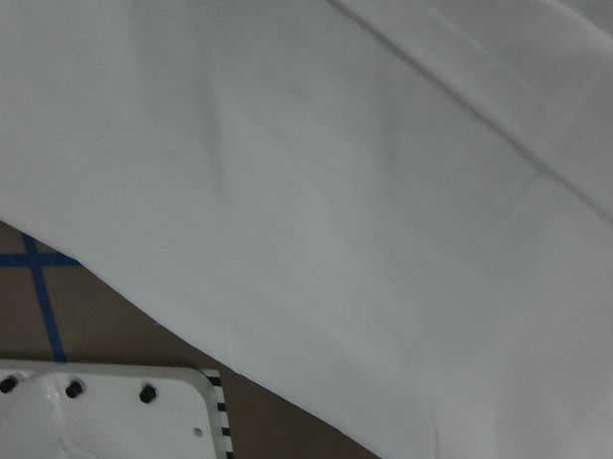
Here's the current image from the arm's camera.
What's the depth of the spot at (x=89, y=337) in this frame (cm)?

Around 38.5 cm

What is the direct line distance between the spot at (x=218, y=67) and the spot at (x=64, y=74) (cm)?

Around 10.1 cm

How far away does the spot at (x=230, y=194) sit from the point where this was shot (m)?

Around 0.288 m

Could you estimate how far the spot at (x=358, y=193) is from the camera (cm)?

Around 27.0 cm

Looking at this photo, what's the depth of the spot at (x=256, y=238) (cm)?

Around 29.2 cm

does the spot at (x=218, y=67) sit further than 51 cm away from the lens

No

